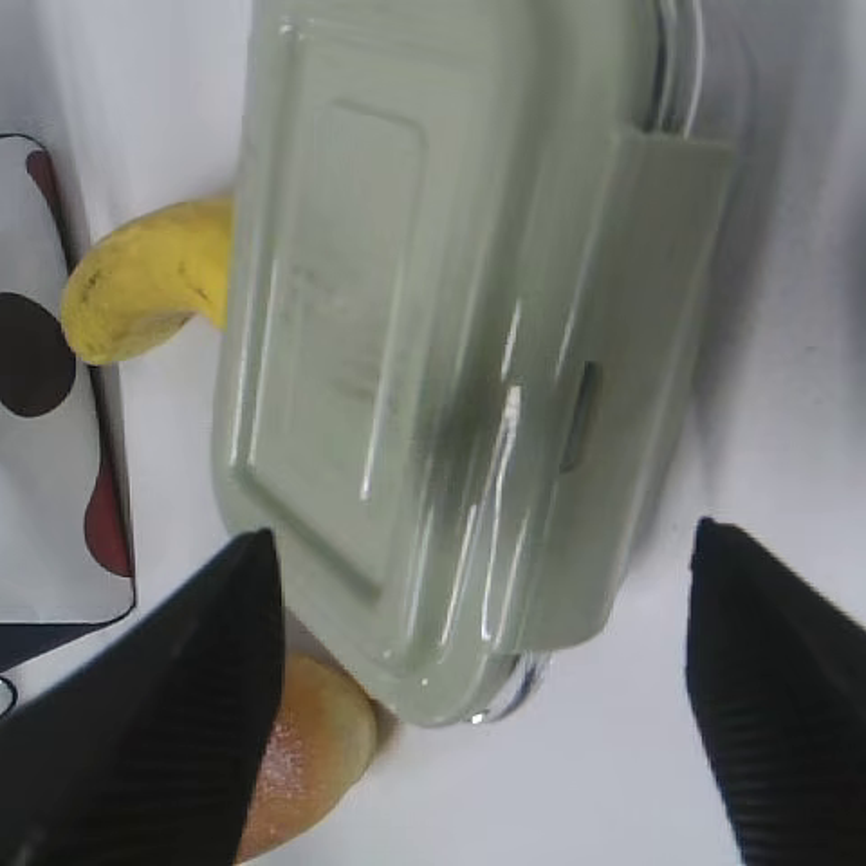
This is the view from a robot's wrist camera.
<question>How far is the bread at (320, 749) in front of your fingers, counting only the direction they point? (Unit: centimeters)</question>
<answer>around 8.7 cm</answer>
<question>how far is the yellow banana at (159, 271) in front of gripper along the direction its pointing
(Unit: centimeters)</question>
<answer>around 16.8 cm</answer>
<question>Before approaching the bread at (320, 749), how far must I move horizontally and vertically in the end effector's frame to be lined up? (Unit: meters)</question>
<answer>0.044 m to the left; 0.118 m down</answer>
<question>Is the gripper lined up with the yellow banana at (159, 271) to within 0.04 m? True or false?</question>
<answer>false</answer>
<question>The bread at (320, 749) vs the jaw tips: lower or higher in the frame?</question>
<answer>lower</answer>
